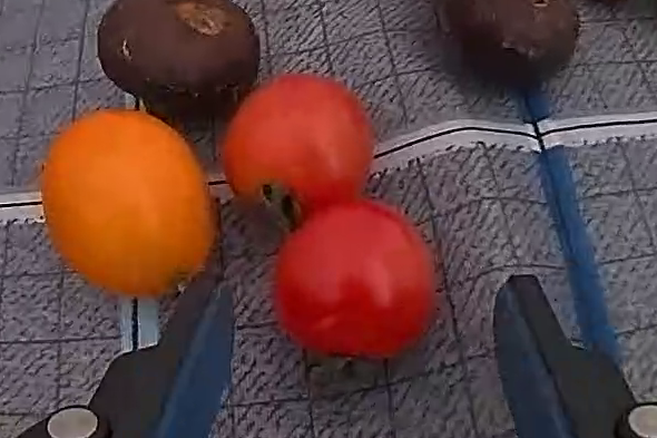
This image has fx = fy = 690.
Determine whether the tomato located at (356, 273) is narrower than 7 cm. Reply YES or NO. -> YES
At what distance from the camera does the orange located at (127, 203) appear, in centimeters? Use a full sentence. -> From where the picture was taken, the orange located at (127, 203) is about 12.5 cm away.
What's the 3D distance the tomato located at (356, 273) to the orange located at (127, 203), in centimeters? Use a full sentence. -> Between the tomato located at (356, 273) and the orange located at (127, 203), the distance is 4.5 cm.
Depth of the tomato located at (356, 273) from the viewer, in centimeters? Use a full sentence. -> The tomato located at (356, 273) is at a depth of 12.1 cm.
